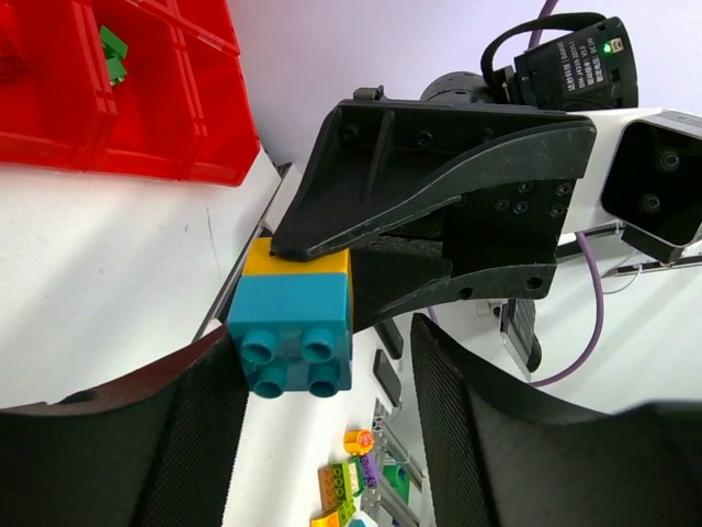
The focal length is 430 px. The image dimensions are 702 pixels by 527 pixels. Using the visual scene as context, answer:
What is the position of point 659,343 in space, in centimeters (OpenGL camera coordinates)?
(83.7, -20.7, -114.4)

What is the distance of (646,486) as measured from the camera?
3.8 cm

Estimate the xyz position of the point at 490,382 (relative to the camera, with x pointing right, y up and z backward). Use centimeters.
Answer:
(2.9, -2.4, -8.8)

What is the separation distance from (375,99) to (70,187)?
0.38 metres

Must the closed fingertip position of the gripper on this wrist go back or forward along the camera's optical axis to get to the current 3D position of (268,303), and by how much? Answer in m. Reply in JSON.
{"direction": "back", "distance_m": 0.037}

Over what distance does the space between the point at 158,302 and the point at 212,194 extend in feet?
0.62

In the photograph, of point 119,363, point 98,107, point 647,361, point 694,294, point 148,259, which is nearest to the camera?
point 98,107

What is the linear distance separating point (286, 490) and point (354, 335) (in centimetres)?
37.8

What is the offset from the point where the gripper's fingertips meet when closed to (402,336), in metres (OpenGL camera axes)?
(0.157, -0.184, -1.087)

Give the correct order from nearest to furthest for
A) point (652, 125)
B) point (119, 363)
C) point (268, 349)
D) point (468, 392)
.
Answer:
point (468, 392) < point (268, 349) < point (652, 125) < point (119, 363)

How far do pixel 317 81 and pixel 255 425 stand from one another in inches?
21.64

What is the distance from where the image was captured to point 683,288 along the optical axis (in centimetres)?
101.1

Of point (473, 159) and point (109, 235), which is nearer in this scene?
point (473, 159)

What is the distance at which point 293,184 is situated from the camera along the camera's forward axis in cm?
82.4

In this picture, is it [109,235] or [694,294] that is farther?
[694,294]

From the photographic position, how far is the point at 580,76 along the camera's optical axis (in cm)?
21.4

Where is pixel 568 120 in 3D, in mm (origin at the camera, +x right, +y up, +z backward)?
(79, 52, -153)

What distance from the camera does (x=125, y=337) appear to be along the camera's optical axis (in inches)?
17.37

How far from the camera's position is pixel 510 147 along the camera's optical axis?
148 mm

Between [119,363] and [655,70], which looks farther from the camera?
[655,70]

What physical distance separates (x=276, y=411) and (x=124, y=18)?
0.55 metres

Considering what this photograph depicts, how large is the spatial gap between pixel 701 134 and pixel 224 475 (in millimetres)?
193

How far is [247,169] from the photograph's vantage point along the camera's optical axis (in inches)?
24.24

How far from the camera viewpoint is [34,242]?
380 mm

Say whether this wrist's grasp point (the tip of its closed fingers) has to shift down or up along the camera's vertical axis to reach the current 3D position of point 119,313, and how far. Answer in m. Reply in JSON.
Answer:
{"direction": "down", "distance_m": 0.031}

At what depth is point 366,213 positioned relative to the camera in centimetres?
13.5

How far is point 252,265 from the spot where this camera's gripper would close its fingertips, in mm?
38
